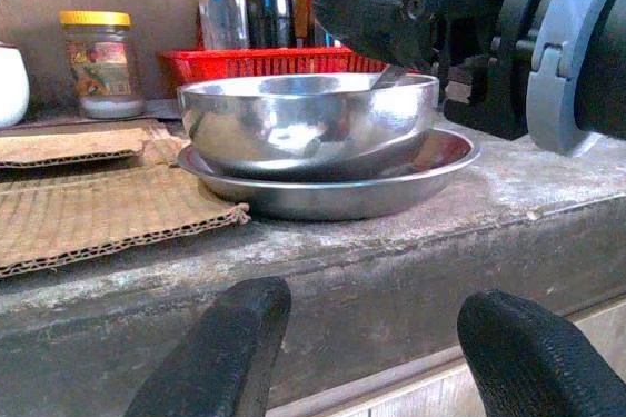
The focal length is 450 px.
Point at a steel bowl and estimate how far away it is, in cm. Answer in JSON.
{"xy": [280, 127], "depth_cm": 20.3}
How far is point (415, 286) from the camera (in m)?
0.227
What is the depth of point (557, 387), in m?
0.065
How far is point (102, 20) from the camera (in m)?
0.500
